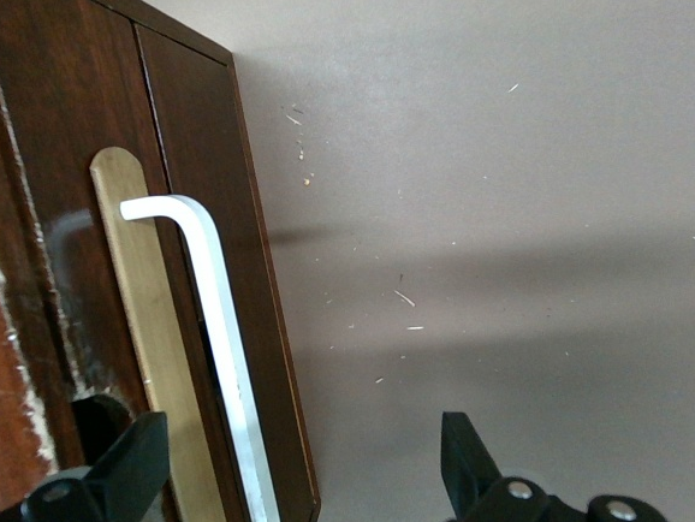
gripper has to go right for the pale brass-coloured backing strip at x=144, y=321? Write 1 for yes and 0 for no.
0
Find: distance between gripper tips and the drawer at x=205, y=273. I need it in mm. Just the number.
67
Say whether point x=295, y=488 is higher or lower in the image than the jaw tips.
lower
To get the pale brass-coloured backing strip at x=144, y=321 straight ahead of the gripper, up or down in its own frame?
up
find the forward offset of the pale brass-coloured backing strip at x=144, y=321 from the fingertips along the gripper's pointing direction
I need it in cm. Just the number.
0.8
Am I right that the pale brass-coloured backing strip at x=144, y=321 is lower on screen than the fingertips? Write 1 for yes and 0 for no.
0
